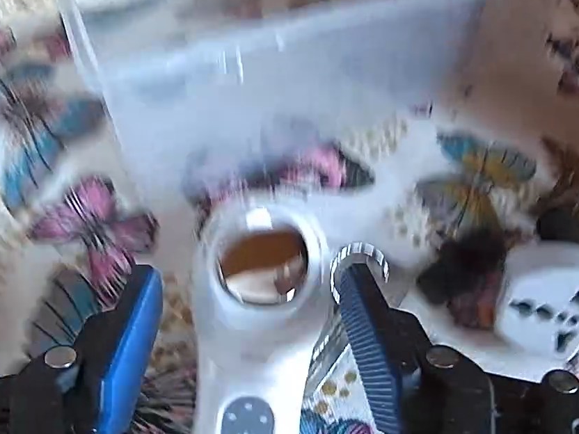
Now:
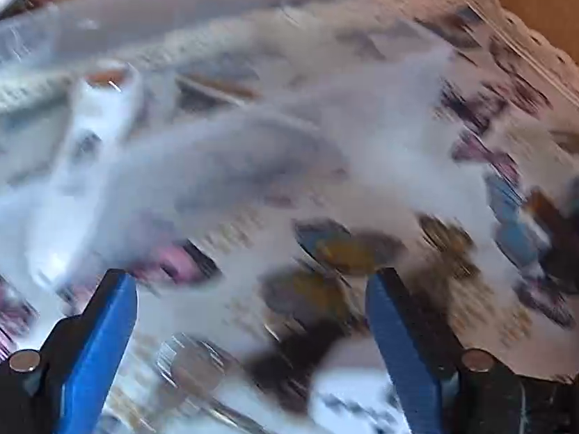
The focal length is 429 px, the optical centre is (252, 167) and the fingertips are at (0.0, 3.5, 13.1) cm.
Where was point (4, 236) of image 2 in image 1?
[147, 111]
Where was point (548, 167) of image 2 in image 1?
out of view
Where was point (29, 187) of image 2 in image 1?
[184, 52]
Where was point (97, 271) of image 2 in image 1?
[234, 174]
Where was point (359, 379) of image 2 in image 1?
[556, 277]
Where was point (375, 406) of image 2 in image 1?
[566, 307]
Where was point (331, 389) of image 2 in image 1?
[525, 292]
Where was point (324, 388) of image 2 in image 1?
[518, 291]
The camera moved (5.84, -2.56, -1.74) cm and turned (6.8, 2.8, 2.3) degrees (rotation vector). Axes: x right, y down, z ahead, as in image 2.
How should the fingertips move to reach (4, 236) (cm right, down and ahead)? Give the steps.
In image 1: (147, 111)
Lens distortion: too large to triangulate
Depth by eye ≈ 14.1 cm
Right of the camera ≈ -9.4 cm
Down from the camera ≈ 2.6 cm
Offset = (right, down, depth) − fingertips = (-9.4, 2.6, 14.1) − (0.0, 3.5, 13.1) = (-9.4, -0.9, 1.0) cm
Would closing now pinch that exact spot? no
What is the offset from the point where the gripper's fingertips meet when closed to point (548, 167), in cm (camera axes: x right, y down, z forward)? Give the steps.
In image 1: out of view, so can't triangulate
Depth by eye ≈ 24.8 cm
Right of the camera ≈ 20.8 cm
Down from the camera ≈ 0.0 cm
Offset = (right, down, depth) − fingertips = (20.8, 0.0, 24.8) − (0.0, 3.5, 13.1) = (20.8, -3.5, 11.7) cm
Would closing now pinch that exact spot? no
